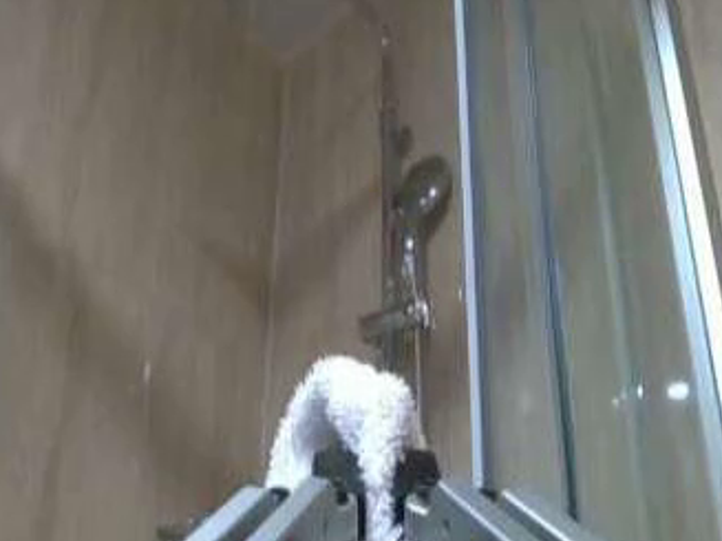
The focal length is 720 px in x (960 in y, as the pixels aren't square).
Find the real distance, not the image one, between point x=555, y=213 and point x=166, y=274.
1: 153.0 cm
2: 87.8 cm
2
Now determine: point x=166, y=274 or point x=531, y=149, which is farther from the camera?
1: point x=166, y=274
2: point x=531, y=149
1
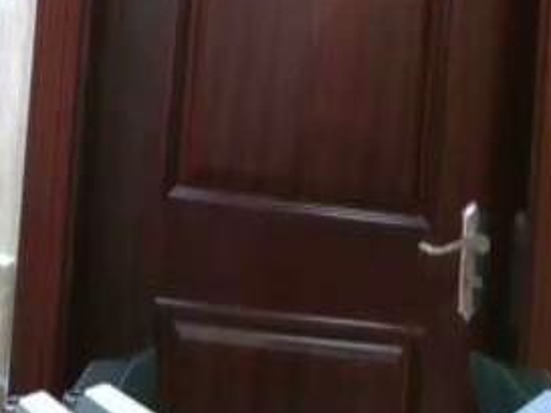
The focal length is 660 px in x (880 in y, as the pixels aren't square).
Find the real distance, not the image one, between point x=214, y=373 and point x=340, y=252.
1: 16.0 cm
2: 24.9 cm
2
Now determine: point x=340, y=252 or point x=37, y=210, which is farther from the camera?
1: point x=37, y=210
2: point x=340, y=252
2
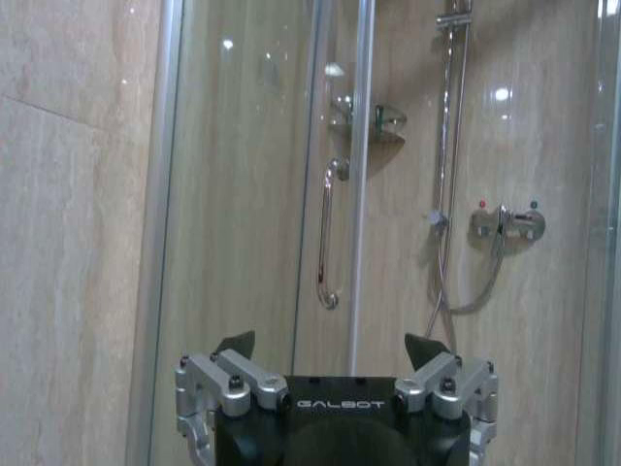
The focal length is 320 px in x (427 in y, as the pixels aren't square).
Find the real distance, not the image one, between point x=483, y=324 and point x=62, y=432.
1: 113.3 cm
2: 388.0 cm
3: 209.7 cm
4: 61.2 cm
1
Now determine: point x=519, y=381 or point x=154, y=155, which is farther from the camera?
1: point x=154, y=155
2: point x=519, y=381
2
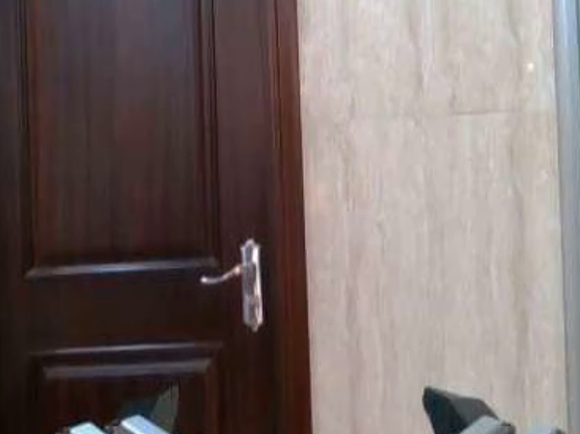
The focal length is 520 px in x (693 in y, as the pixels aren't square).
Find the real distance, not the image one, between point x=455, y=40 and point x=190, y=175.
1: 59.0 cm
2: 29.1 cm
1
